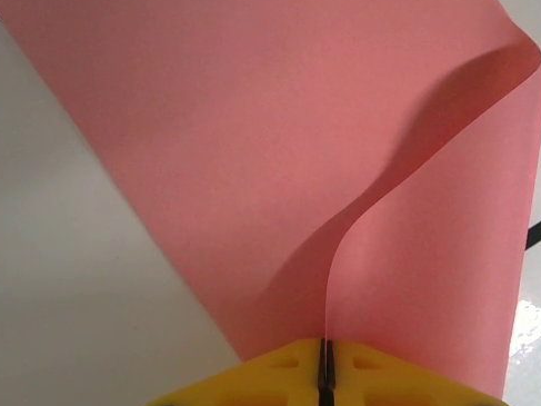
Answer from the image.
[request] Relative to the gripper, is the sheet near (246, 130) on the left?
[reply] Yes
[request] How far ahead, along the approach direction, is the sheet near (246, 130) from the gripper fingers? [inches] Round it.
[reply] 1
